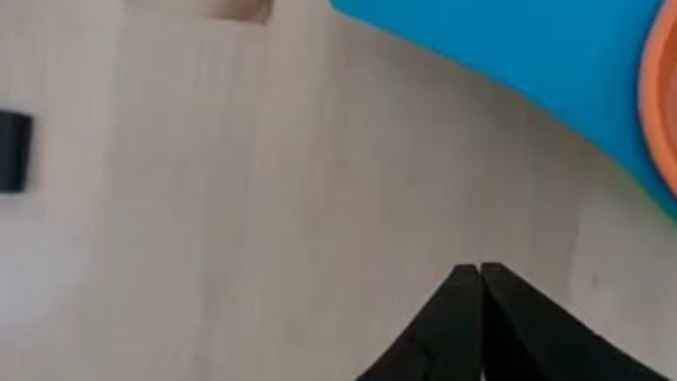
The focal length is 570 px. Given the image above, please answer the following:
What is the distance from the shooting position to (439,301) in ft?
0.28

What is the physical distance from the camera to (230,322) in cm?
17.4

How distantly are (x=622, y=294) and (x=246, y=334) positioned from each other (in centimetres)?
10.8

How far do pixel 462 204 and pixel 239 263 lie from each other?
0.223ft

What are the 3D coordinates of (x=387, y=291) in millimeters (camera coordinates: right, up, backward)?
(14, -29, -161)

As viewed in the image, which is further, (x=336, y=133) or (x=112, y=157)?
(x=112, y=157)

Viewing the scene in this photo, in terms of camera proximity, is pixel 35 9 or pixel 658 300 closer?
pixel 658 300

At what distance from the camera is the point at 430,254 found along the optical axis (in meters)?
0.16

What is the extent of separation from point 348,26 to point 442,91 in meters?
0.03

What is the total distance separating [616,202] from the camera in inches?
5.57

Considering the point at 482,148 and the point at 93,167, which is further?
the point at 93,167

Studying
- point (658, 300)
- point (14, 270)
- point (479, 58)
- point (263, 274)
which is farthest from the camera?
point (14, 270)

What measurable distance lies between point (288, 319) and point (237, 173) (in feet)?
0.15

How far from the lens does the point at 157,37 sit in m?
0.18

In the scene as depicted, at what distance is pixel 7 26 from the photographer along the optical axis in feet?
0.62

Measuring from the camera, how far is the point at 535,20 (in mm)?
107

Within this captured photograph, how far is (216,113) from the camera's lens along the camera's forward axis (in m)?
0.17

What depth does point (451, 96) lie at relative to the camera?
15.2cm

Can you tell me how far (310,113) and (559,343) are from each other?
110 mm

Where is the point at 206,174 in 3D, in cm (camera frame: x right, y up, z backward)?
(-3.8, 0.5, -17.4)

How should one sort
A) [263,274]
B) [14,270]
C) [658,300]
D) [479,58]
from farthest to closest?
[14,270]
[263,274]
[658,300]
[479,58]

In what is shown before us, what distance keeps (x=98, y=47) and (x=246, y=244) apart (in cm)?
7.5

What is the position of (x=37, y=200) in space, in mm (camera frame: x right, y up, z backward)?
(-92, -3, -190)
